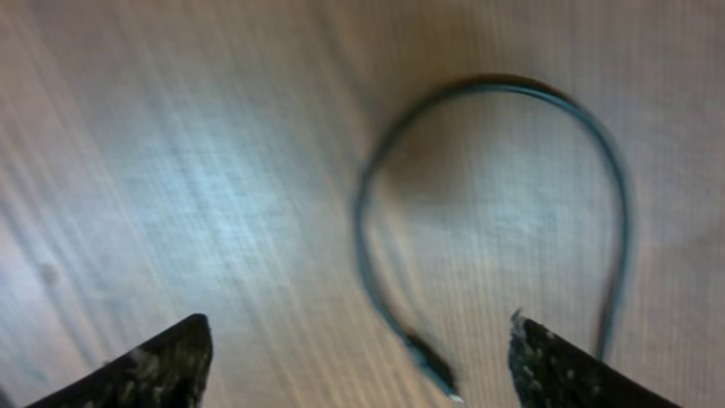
which one is more distant the point at (117, 261) or the point at (190, 133)
Answer in a sentence.
That would be the point at (117, 261).

Depth estimate for the point at (549, 138), please. Answer in a sentence.
It's about 13.9 cm away.

I want to know how far the point at (323, 132) is from the camera. Answer in a sentence.
The camera is 14.6 cm from the point at (323, 132).

Can you tell how far the point at (197, 110) is from the camera? Tell me briefly.
Depth: 14.9 cm.

As seen in the photo, which lies farther from the camera: the point at (638, 272) or the point at (645, 60)? Answer in a sentence.
That's the point at (638, 272).

How much distance lies between the point at (645, 60) and the point at (190, 133), point to point? Answer in a sentence.
My estimate is 17.2 cm.

Find the distance between the point at (117, 261) and the point at (197, 110). Tell me briefly.
Around 9.1 cm.

